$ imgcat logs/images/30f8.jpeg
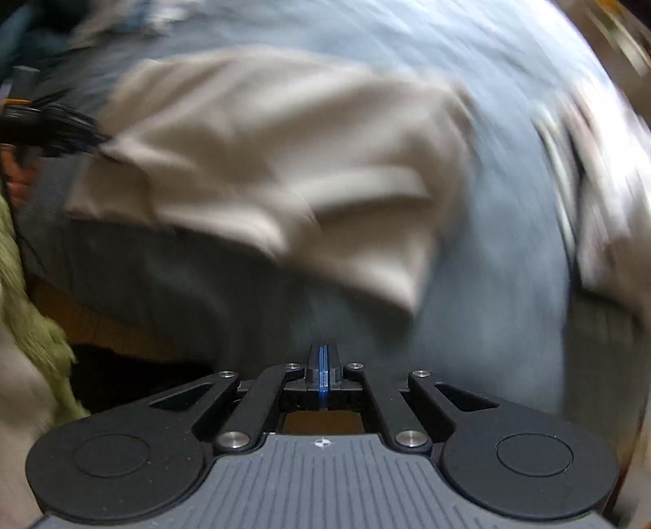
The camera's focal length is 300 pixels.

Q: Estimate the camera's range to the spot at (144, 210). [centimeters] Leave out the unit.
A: 29.3
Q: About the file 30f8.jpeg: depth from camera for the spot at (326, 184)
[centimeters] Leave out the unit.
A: 28.5
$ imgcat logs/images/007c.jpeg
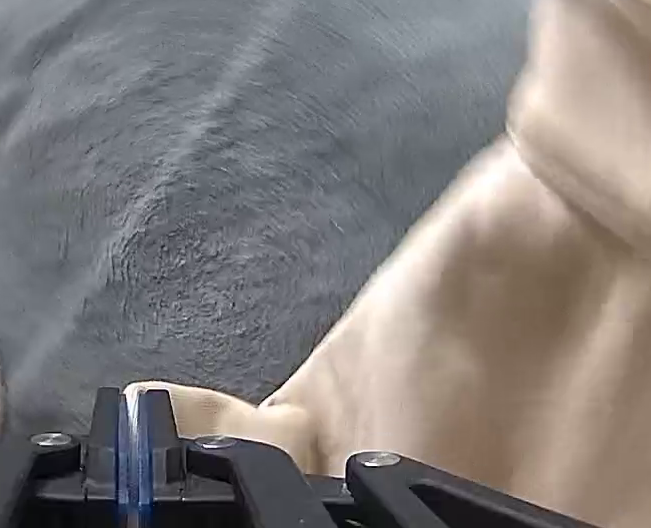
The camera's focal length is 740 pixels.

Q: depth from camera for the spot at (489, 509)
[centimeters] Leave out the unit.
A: 8.2
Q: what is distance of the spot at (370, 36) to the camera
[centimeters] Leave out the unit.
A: 22.8
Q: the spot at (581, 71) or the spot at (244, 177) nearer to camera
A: spot at (581, 71)
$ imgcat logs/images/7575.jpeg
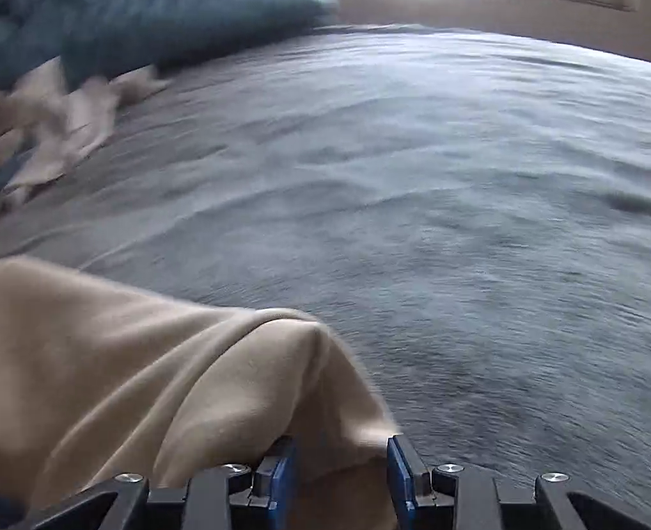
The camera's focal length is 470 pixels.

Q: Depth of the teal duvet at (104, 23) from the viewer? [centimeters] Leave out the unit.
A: 91.7
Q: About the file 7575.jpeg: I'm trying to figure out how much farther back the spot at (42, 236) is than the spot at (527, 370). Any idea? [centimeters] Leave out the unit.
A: 20.9
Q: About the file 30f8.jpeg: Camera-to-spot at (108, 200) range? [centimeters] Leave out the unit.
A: 29.3
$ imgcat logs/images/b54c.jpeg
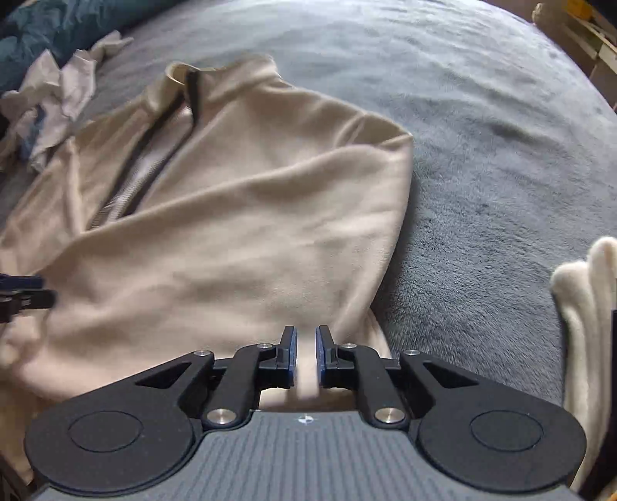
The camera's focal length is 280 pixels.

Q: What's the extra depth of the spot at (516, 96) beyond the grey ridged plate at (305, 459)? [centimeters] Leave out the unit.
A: 24.1
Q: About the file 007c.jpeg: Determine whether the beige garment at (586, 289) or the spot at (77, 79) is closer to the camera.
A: beige garment at (586, 289)
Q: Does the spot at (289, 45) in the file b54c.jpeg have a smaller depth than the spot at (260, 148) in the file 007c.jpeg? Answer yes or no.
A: no
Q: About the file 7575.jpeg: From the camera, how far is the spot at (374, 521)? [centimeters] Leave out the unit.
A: 14.3
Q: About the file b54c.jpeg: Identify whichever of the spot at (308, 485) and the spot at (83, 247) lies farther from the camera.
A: spot at (83, 247)
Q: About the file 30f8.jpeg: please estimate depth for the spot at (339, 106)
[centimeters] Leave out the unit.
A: 29.1
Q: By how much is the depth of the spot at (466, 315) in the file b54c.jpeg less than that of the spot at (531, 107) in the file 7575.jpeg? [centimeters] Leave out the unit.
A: 38.2
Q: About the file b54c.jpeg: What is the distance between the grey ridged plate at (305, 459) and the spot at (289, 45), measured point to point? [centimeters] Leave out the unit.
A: 48.7
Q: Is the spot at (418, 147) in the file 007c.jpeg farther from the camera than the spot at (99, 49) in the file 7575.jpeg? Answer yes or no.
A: no
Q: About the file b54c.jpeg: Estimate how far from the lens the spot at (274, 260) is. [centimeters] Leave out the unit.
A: 18.9
